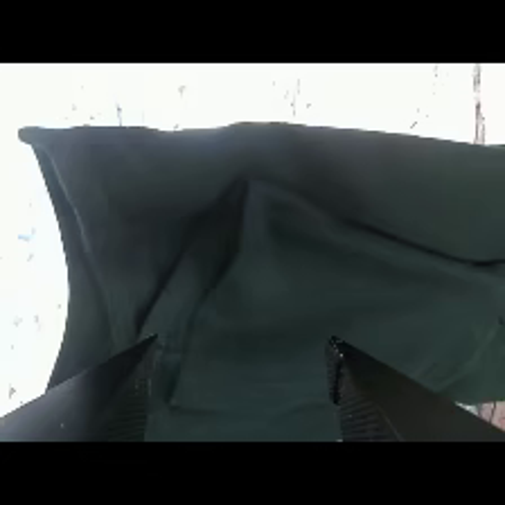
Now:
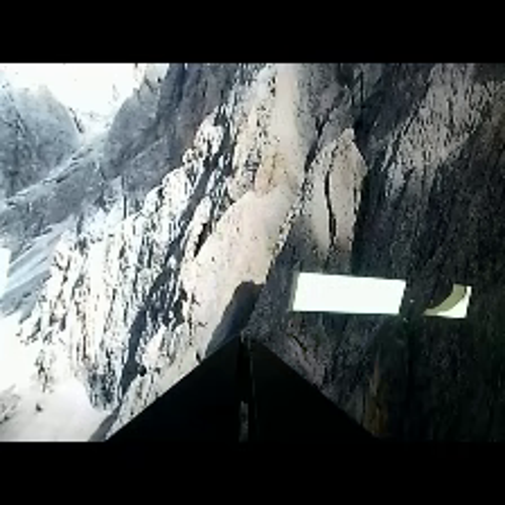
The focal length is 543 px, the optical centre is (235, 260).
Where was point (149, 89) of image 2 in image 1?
out of view
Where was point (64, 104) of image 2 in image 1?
out of view
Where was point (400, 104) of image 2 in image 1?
out of view
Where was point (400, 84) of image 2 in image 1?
out of view
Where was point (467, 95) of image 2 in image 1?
out of view
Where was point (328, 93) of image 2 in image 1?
out of view
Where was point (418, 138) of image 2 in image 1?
out of view
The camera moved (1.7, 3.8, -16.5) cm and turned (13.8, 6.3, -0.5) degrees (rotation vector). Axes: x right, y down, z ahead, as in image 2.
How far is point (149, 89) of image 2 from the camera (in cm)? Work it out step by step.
Match in image 1: out of view, so can't triangulate
Depth ≈ 39.6 cm
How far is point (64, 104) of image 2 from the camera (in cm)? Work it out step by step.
Match in image 1: out of view, so can't triangulate
Depth ≈ 37.4 cm
